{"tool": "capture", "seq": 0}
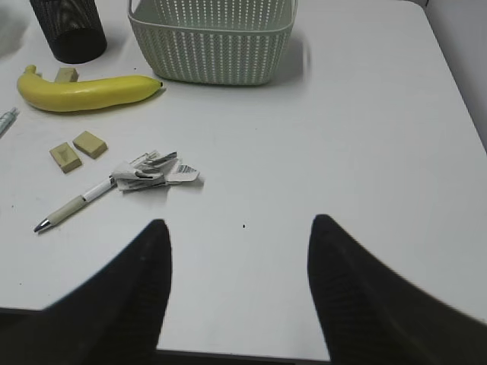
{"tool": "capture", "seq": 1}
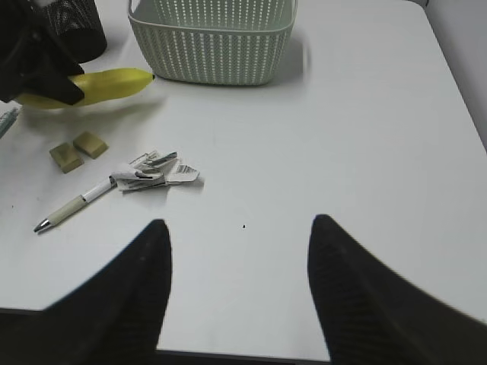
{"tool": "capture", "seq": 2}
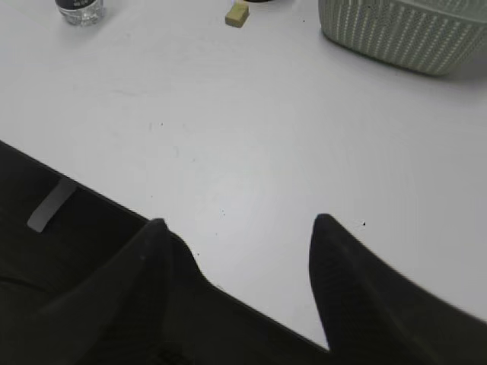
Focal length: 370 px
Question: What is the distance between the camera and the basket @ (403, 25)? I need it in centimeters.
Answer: 39.7 centimeters

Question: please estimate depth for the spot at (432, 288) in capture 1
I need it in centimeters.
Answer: 34.1 centimeters

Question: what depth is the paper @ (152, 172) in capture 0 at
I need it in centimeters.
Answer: 40.4 centimeters

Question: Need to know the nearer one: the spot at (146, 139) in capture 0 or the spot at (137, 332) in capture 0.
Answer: The spot at (137, 332) in capture 0

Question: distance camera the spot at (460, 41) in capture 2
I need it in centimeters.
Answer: 38.5 centimeters

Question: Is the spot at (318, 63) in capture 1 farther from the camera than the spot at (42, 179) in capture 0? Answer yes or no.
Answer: Yes

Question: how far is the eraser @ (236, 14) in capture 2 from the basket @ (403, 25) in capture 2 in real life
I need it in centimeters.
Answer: 20.8 centimeters

